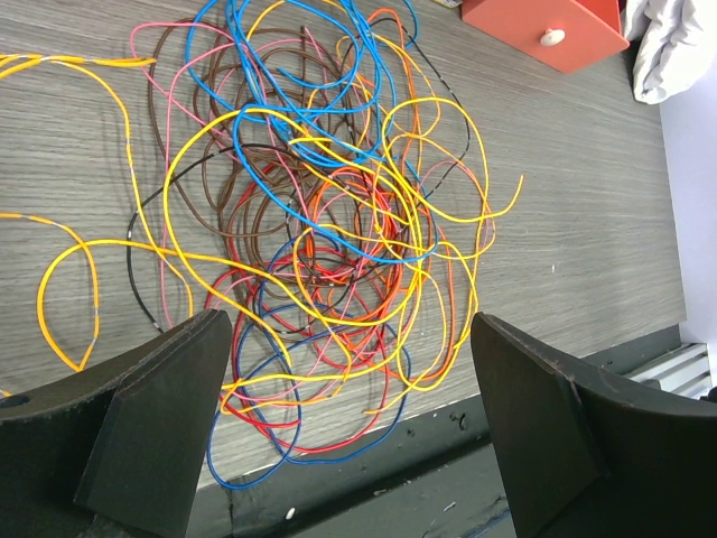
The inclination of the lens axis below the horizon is 54°.
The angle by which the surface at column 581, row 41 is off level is 89°.
